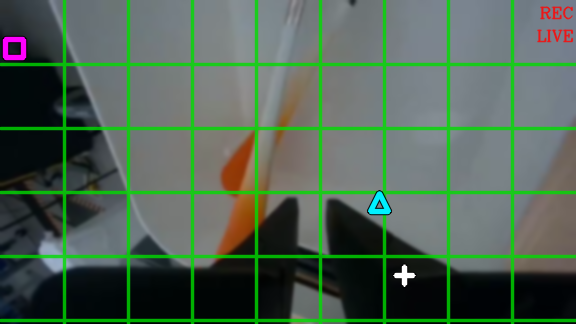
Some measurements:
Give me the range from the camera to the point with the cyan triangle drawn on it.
0.165 m.
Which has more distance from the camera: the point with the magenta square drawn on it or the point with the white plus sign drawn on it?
The point with the magenta square drawn on it.
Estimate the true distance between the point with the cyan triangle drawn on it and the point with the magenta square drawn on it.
2.506 m.
